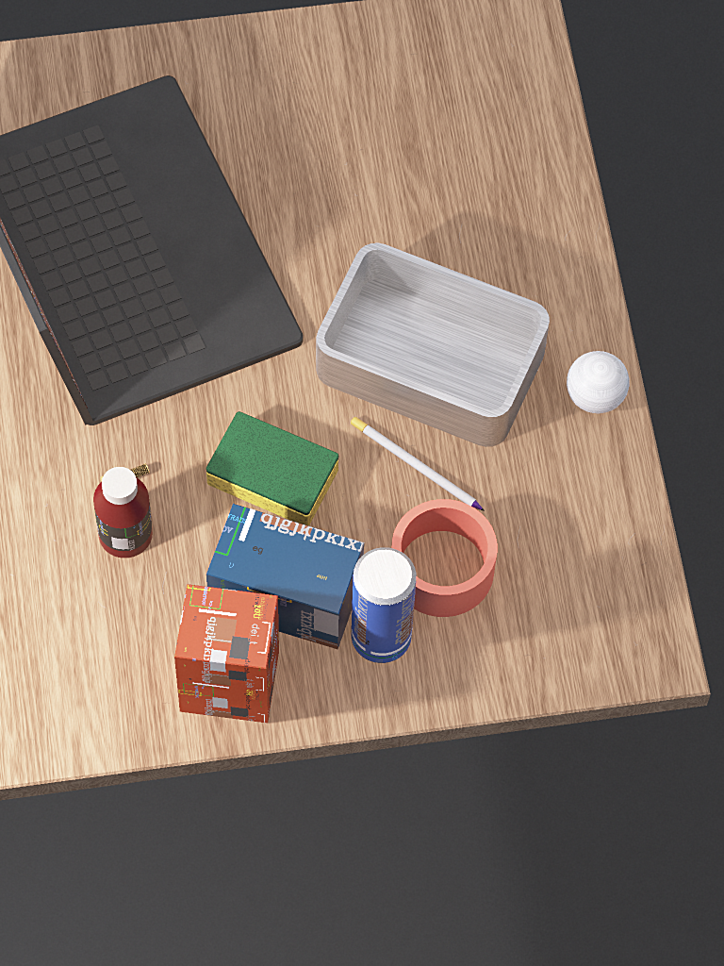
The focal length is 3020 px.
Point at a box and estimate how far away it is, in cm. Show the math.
Pixel: (289, 571)
Edges: (214, 554), (352, 596)
Apparent span = √((352 - 214)² + (596 - 554)²) = 144 px
Real span ≈ 12.4 cm
Distance from the camera = focal length · real span / apparent span = 3020 · 12.4 / 144 = 260.1 cm
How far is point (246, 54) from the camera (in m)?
2.924
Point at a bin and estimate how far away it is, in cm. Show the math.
Pixel: (432, 344)
Edges: (331, 304), (530, 382)
Apparent span = √((530 - 331)² + (382 - 304)²) = 214 px
Real span ≈ 19.4 cm
Distance from the camera = focal length · real span / apparent span = 3020 · 19.4 / 214 = 273.8 cm
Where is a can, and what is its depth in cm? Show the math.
Pixel: (383, 605)
Edges: (353, 602), (413, 607)
Apparent span = √((413 - 353)² + (607 - 602)²) = 60 px
Real span ≈ 5.1 cm
Distance from the camera = focal length · real span / apparent span = 3020 · 5.1 / 60 = 256.7 cm
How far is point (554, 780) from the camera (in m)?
3.545
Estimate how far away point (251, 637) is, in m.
2.520
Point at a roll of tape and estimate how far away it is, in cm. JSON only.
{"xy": [462, 525], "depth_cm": 268.3}
